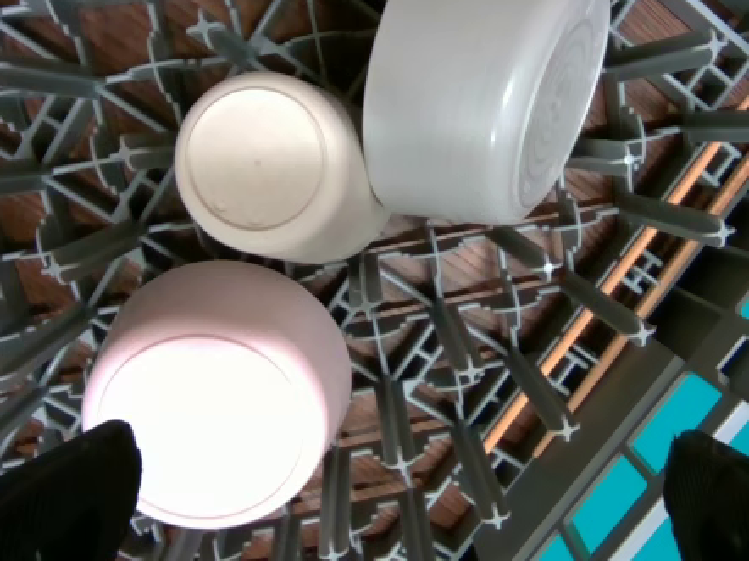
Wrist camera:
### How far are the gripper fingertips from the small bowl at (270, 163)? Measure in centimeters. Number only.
10.8

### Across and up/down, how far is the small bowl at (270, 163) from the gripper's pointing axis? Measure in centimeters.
left: 4.2, up: 2.2

